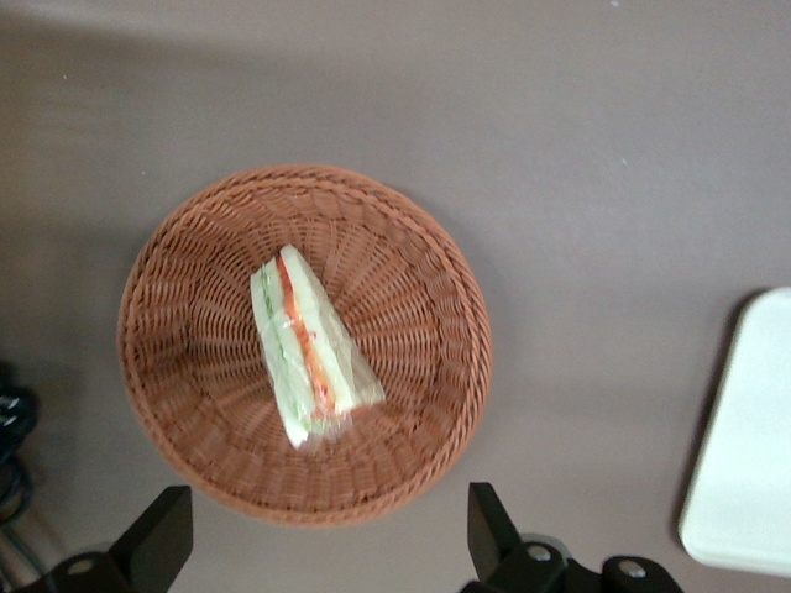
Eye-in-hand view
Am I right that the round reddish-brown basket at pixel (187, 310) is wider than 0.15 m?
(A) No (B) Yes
B
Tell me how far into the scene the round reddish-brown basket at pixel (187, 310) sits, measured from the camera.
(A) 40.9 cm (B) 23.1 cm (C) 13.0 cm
A
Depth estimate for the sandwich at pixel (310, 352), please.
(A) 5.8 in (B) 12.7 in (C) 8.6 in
B
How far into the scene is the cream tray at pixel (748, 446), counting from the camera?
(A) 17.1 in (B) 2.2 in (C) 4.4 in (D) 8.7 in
A
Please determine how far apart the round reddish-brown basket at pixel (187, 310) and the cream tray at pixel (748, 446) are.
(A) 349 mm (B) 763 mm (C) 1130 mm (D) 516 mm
D
